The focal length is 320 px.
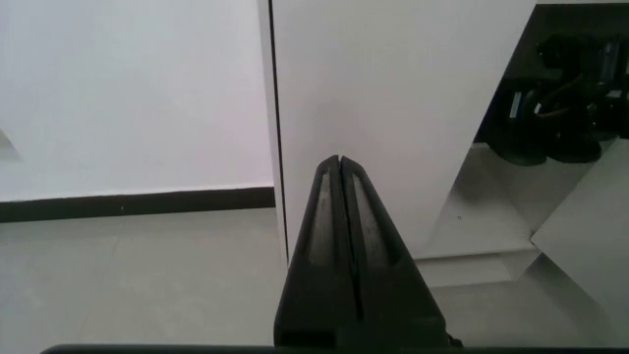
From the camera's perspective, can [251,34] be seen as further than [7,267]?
No

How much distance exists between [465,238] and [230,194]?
0.444 m

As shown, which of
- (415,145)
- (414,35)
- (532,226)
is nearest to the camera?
(414,35)

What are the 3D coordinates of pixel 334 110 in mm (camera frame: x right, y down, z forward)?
(22, -67, 298)

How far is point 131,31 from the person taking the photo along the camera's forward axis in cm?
44.5

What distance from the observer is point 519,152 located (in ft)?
1.193

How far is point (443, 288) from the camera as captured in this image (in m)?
0.607

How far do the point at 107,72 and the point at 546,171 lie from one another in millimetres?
700

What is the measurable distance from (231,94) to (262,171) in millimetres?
165

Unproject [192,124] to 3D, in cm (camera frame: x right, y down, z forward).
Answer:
(-20.5, -9.9, 54.4)

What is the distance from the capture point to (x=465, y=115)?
0.317 meters

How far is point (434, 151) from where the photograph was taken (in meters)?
0.347

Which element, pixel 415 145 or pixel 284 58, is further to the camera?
pixel 415 145

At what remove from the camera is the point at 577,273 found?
462mm

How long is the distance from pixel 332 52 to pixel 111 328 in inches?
22.11

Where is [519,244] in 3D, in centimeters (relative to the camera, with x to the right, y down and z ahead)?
(35.0, 10.5, 52.6)

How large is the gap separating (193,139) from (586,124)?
553 mm

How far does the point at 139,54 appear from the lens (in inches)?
18.29

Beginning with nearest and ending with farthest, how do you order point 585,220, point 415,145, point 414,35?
1. point 414,35
2. point 415,145
3. point 585,220

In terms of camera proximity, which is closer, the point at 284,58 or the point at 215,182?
the point at 284,58

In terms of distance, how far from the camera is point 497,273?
0.619m

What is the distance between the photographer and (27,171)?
572 millimetres

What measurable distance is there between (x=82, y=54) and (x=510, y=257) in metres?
0.802
